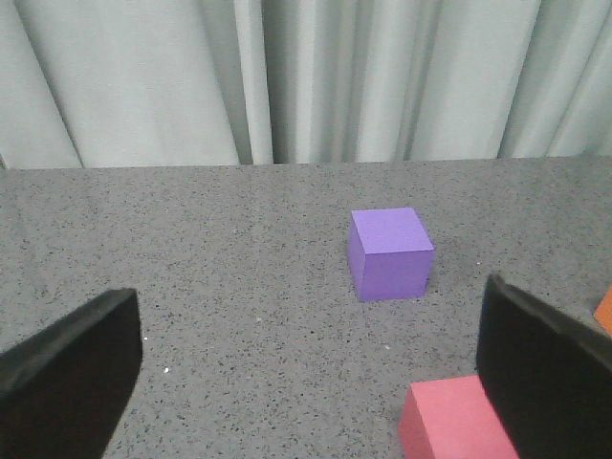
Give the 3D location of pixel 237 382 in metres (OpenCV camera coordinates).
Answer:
(-0.053, 0.134, 0.362)

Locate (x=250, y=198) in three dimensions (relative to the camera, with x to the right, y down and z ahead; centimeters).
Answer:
(-6.7, -1.2, 55.3)

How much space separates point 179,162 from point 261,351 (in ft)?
1.012

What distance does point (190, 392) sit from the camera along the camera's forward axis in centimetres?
35.5

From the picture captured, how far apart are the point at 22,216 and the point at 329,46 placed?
394 millimetres

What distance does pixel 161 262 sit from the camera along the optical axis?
0.465 metres

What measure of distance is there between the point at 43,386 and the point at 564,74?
0.645 m

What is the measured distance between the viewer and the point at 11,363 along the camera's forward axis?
6.4 centimetres

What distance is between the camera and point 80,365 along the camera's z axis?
0.074 metres

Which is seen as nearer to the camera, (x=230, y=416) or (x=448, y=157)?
(x=230, y=416)

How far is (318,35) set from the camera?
21.11 inches

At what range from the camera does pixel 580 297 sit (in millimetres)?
441

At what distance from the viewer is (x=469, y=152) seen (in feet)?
2.088

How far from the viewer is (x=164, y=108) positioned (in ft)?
1.836

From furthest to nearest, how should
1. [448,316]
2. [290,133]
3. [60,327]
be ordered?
[290,133], [448,316], [60,327]

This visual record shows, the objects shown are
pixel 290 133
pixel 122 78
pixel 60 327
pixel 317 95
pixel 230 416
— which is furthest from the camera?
pixel 290 133

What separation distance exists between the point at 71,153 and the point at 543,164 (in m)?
0.606

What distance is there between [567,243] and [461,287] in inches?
5.75

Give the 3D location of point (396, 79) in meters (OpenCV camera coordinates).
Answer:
(0.109, -0.156, 0.571)

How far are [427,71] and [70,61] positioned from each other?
42.7 centimetres

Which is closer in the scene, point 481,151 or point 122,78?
point 122,78

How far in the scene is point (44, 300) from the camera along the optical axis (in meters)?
0.423

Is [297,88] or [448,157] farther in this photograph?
[448,157]
